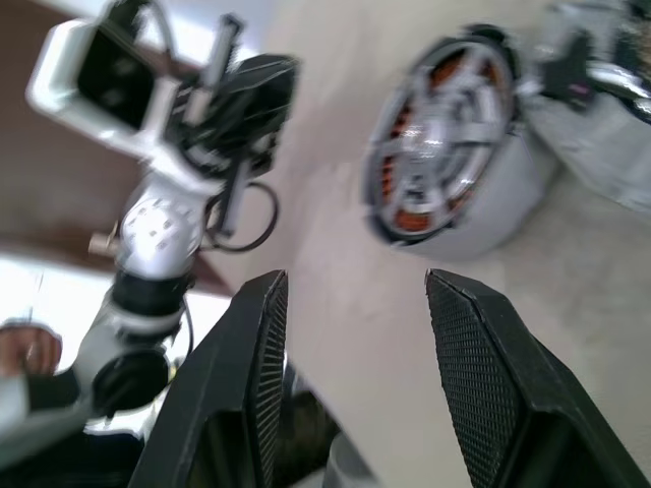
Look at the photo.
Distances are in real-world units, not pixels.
Operator: distance between pixel [431, 81] and pixel [217, 75]? A rough figure will do. Tell me briefly.
Robot: roughly 12 centimeters
Operator: Tell which is farther away: pixel [590, 214] or pixel [364, 195]. Tell me briefly.
Robot: Pixel [364, 195], by depth.
Operator: How far into the scene is pixel [431, 81], counting from the camera? A rough figure will do. Tell me briefly.
Robot: Roughly 20 centimeters.
Operator: So is pixel [525, 353] further from the camera than 4 centimeters, would you say?
Robot: yep
Operator: Pixel [483, 156] vs pixel [217, 75]: is the first one nearer the camera?
Robot: yep
Operator: From where this photo was taken, how far away is pixel [626, 178]? A rough figure will do. Tell me briefly.
Robot: 12 centimeters, roughly.
